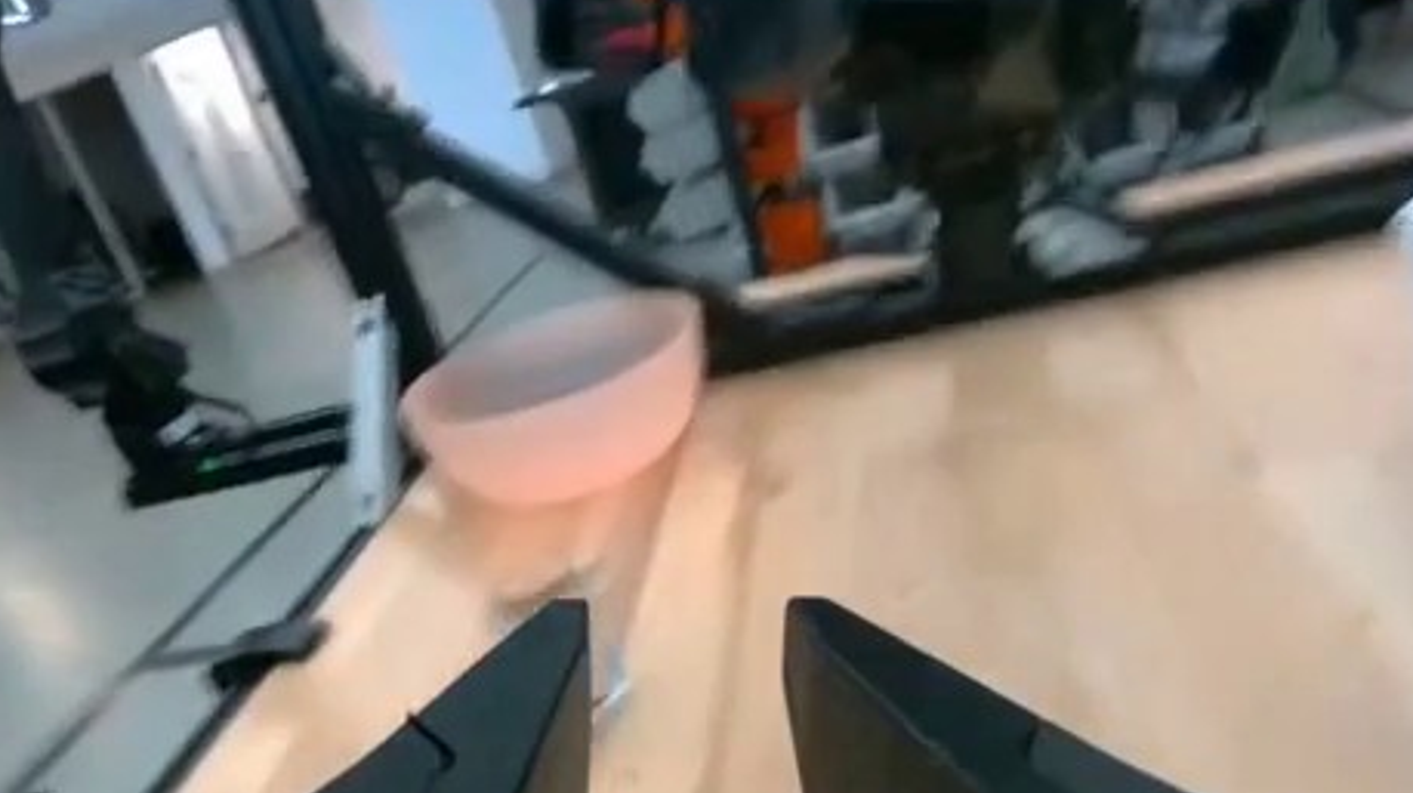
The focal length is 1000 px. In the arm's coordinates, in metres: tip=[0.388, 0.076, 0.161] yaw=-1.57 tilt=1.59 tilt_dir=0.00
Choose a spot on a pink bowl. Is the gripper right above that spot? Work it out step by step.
Pink bowl: at (559, 402)
Spot straight below the gripper: below the picture
Error right in the picture ≈ -0.051 m
Error up in the picture ≈ 0.377 m
Picture right, in the arm's axes = (cos(yaw), sin(yaw)) = (cos(-1.57), sin(-1.57)) = (0.001, -1.000)
Picture up, in the arm's axes = (-sin(yaw), cos(yaw)) = (1.000, 0.001)
Move = error right × picture right + error up × picture up = -0.051 × (0.001, -1.000) + 0.377 × (1.000, 0.001) = (0.377, 0.051) m
Goal = tip + move = (0.388, 0.076) + (0.377, 0.051) = (0.765, 0.127) m
Length of the move = √(0.377² + 0.051²) = 0.380 m
Lined up (within 0.02 m)? 0.380 ≥ 0.02, so no
